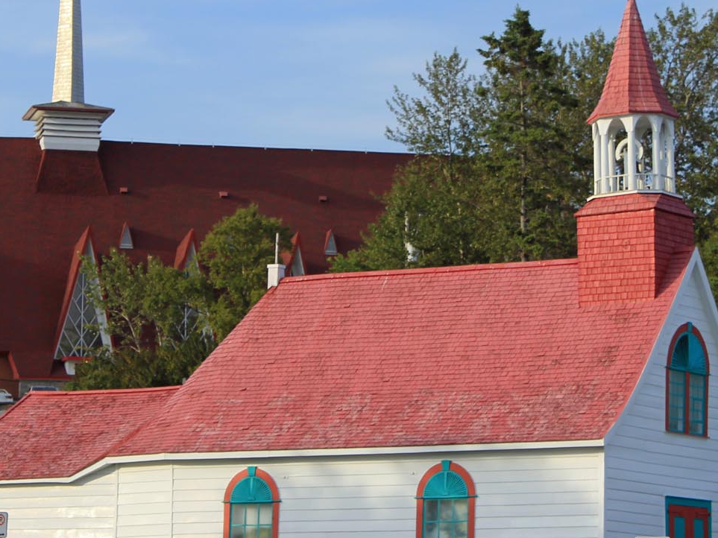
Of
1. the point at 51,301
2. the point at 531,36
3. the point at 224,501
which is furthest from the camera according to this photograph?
the point at 51,301

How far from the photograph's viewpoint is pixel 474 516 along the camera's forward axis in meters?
32.7

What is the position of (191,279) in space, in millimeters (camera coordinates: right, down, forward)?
(-5724, 369, 60798)

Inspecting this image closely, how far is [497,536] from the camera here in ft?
107

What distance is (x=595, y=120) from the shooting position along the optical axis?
1450 inches

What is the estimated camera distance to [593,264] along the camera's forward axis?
1385 inches

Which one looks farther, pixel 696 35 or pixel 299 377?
pixel 696 35

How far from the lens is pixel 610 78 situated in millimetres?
37217

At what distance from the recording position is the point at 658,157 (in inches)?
1416

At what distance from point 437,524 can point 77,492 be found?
799 cm

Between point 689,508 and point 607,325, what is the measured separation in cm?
378

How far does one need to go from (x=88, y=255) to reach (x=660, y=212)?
1582 inches

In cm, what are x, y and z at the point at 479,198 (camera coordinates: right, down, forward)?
(394, -232, 5885)

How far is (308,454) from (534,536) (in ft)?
14.9

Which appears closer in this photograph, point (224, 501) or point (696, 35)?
point (224, 501)

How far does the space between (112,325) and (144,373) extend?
1306 centimetres

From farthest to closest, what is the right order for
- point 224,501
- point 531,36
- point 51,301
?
point 51,301 > point 531,36 > point 224,501

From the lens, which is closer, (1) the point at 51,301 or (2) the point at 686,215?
(2) the point at 686,215

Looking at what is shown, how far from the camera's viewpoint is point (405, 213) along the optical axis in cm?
5885

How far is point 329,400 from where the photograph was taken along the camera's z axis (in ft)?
115

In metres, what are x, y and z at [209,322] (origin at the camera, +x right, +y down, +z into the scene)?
(-4.88, 1.73, 58.01)

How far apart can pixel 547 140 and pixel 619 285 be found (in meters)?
20.8

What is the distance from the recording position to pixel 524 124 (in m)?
56.6
